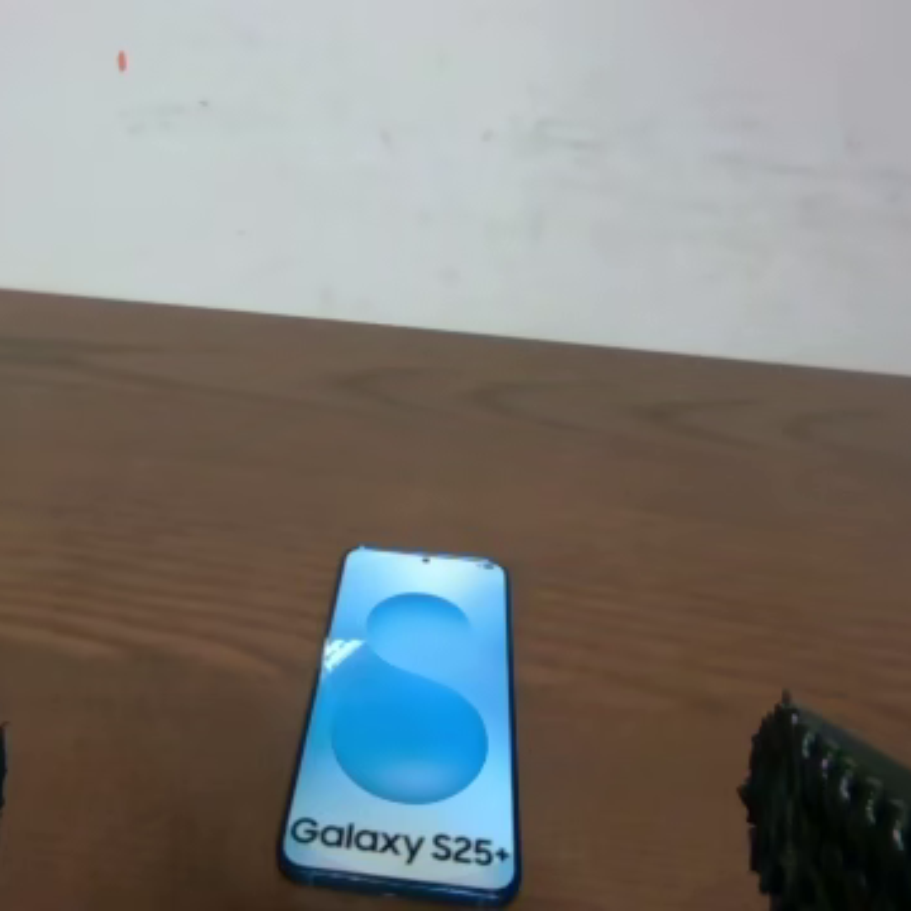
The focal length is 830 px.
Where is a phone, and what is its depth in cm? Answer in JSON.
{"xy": [403, 798], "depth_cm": 26.7}
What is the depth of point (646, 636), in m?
0.35
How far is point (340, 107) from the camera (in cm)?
54.5
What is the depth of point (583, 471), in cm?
46.2
